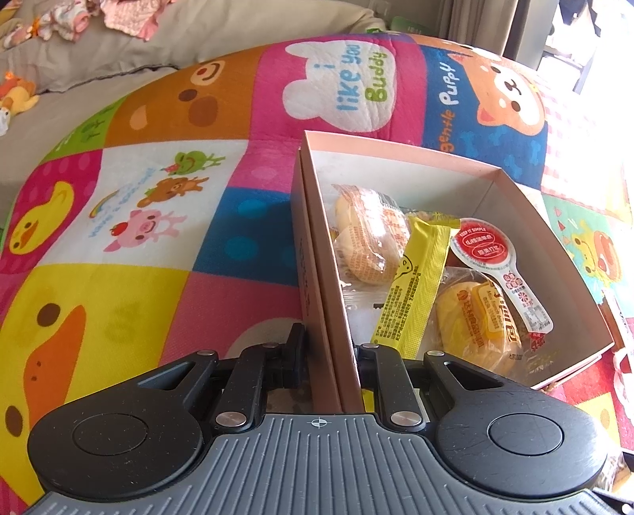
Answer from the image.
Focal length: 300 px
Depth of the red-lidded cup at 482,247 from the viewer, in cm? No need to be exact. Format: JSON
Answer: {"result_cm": 20}
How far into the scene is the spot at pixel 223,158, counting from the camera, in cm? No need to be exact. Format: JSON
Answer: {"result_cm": 29}
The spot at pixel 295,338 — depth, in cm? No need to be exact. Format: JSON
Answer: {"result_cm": 12}
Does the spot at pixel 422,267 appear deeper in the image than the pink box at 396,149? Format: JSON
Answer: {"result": false}
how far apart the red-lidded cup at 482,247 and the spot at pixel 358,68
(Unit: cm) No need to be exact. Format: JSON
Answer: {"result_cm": 24}
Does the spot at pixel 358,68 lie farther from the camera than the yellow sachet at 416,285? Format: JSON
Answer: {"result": true}
